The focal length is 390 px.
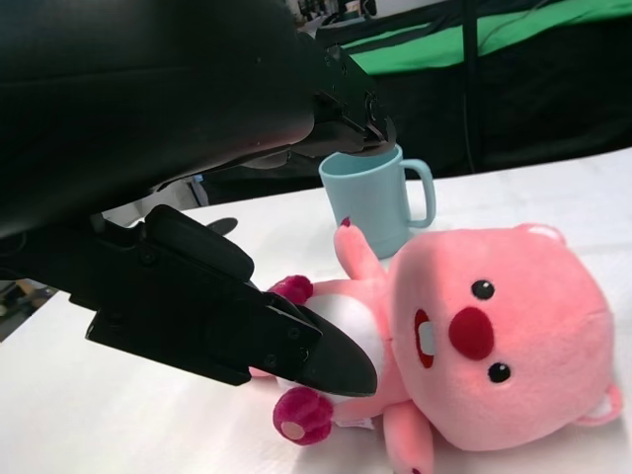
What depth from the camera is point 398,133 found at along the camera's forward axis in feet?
2.882

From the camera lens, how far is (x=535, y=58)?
2.396 feet

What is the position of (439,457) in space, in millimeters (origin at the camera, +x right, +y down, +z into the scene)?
(67, 125, 219)

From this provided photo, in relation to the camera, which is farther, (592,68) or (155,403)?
(592,68)

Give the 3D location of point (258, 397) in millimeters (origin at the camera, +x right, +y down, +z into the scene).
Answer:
(-46, 118, 286)

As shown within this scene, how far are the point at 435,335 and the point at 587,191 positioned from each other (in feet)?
1.083

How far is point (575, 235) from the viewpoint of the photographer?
1.146 ft

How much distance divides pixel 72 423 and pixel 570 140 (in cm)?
90.3

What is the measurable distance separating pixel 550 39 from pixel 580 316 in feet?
2.381

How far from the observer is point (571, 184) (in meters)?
0.422

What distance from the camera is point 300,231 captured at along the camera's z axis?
480 millimetres

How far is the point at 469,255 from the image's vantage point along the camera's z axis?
7.59 inches

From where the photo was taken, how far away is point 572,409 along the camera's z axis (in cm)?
17.3

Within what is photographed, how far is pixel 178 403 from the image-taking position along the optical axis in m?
0.302

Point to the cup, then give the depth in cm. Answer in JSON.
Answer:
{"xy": [370, 197], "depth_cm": 34.5}

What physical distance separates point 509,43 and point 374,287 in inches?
28.65

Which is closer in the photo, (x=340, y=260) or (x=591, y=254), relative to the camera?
(x=340, y=260)

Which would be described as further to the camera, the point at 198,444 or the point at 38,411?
the point at 38,411
